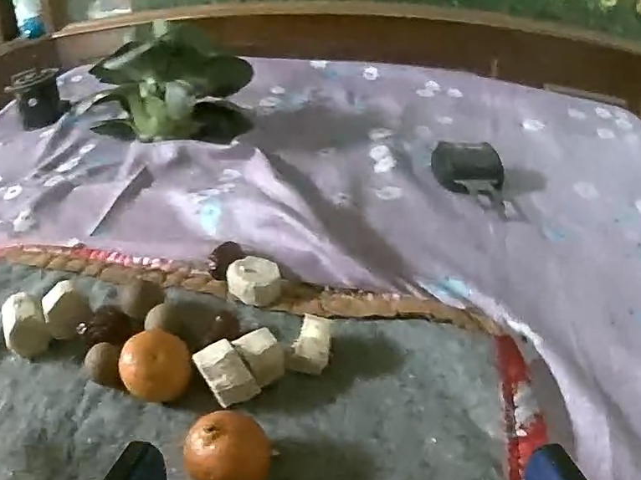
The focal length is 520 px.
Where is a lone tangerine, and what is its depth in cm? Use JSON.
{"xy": [226, 452], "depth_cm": 18.0}
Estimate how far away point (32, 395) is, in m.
0.229
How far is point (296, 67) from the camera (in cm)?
61.5
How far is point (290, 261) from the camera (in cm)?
29.8
